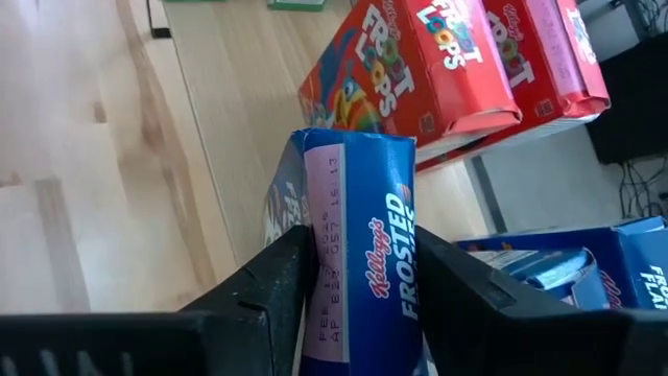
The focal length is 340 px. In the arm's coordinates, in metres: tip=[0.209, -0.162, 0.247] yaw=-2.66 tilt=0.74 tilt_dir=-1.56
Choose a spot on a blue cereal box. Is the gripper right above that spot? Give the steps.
Blue cereal box: at (341, 184)
Going straight down, the gripper lands at: (365, 245)
Offset right in the picture ≈ -0.017 m
Offset up in the picture ≈ 0.013 m
Picture right, in the arm's axes = (cos(yaw), sin(yaw)) = (cos(-2.66), sin(-2.66)) = (-0.886, -0.463)
Picture up, in the arm's axes = (-sin(yaw), cos(yaw)) = (0.463, -0.886)
Move = offset right * picture right + offset up * picture up = -0.017 * (-0.886, -0.463) + 0.013 * (0.463, -0.886) = (0.021, -0.004) m
New position = tip + move = (0.209, -0.162) + (0.021, -0.004) = (0.230, -0.166) m
Distance to move = sqrt(0.021^2 + (-0.004)^2) = 0.021 m
Lined up (within 0.02 m)? 0.021 >= 0.02, so no
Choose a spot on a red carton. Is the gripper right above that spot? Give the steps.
Red carton: at (407, 77)
Going straight down, the gripper lands at: (365, 245)
Offset right in the picture ≈ 0.020 m
Offset up in the picture ≈ 0.066 m
Picture right, in the arm's axes = (cos(yaw), sin(yaw)) = (cos(-2.66), sin(-2.66)) = (-0.886, -0.463)
Picture up, in the arm's axes = (-sin(yaw), cos(yaw)) = (0.463, -0.886)
Move = offset right * picture right + offset up * picture up = 0.020 * (-0.886, -0.463) + 0.066 * (0.463, -0.886) = (0.013, -0.068) m
New position = tip + move = (0.209, -0.162) + (0.013, -0.068) = (0.222, -0.230) m
Distance to move = sqrt(0.013^2 + (-0.068)^2) = 0.069 m
Lined up (within 0.02 m)? 0.069 >= 0.02, so no
